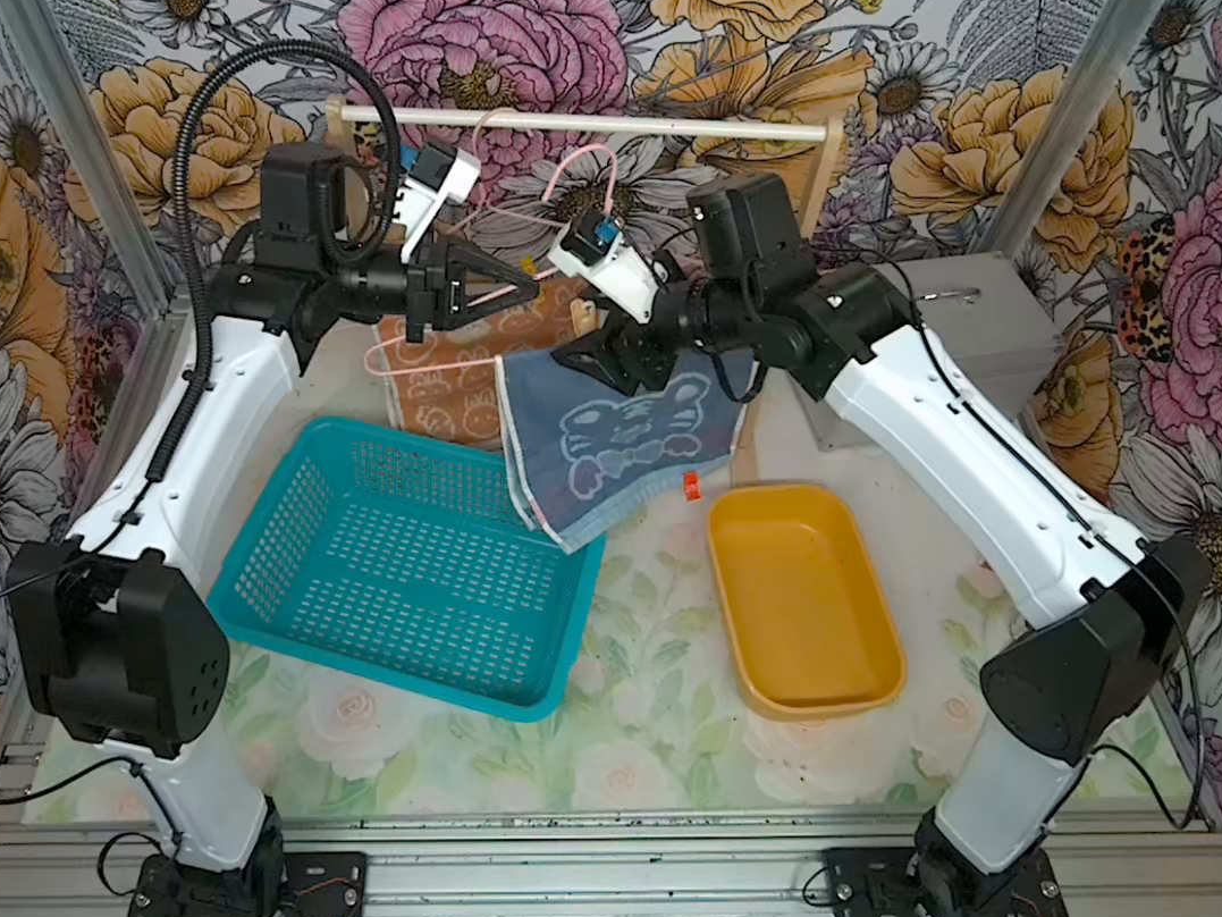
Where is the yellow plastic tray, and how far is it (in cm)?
(808, 611), 92.3 cm
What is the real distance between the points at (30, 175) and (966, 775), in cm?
107.5
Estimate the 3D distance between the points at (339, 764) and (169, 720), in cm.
39.9
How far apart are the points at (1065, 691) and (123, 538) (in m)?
0.516
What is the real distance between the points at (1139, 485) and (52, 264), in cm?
126.5
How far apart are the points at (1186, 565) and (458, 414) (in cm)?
71.8
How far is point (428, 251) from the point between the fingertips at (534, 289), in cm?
9.3
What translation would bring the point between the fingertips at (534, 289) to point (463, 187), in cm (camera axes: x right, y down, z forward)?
-5.3, -7.2, -4.9
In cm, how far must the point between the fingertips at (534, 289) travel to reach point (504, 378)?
10.8
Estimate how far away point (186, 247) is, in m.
0.567
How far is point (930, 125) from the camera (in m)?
1.076
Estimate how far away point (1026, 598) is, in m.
0.481
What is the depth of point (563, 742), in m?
0.844
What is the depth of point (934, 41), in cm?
99.2
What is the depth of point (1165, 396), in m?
0.919
